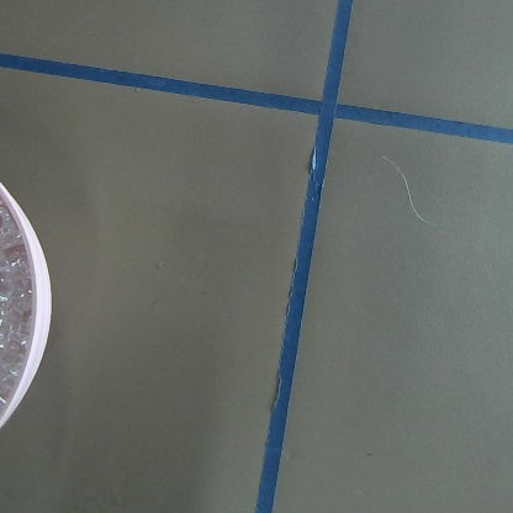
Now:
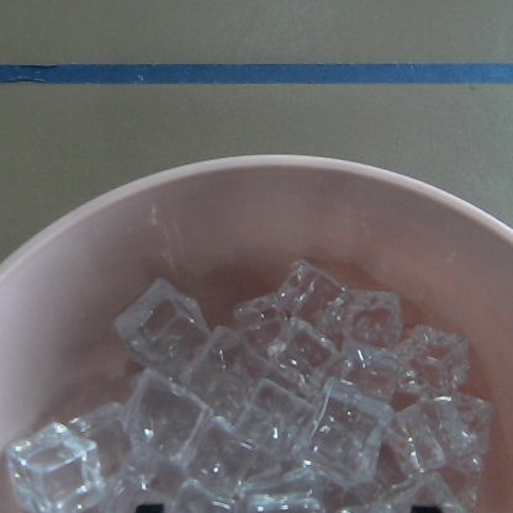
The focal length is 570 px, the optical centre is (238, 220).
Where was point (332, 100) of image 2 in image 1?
[45, 85]
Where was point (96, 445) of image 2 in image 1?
out of view
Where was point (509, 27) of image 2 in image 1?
[173, 52]
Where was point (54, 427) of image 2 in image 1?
out of view
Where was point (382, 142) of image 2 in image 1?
[69, 118]
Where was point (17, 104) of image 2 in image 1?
out of view
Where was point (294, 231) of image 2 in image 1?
out of view
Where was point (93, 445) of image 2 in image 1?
out of view
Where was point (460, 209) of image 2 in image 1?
out of view
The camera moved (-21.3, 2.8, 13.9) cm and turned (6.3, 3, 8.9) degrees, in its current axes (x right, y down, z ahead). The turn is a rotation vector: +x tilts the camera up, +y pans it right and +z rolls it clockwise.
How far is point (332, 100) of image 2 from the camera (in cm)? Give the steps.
Match in image 1: (45, 85)
Lens distortion: small
Corrected for the turn = (45, 85) rotated by (-6.3, -3, -8.9) degrees = (1, 181)
Shift in x = 1 - 332 = -331 px
Pixels from centre = 1 - 238 = -237 px
Depth = (focal length * move right - pixels from centre * move ahead) / shift = (570 * (-21.3) - (-237) * 13.9) / (-331) = (-12141 - (-3294.3)) / (-331) = -8846.7 / (-331) = 26.7 cm
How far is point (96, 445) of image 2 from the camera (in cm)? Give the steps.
Match in image 1: out of view, so can't triangulate
Depth by eye ≈ 19.0 cm
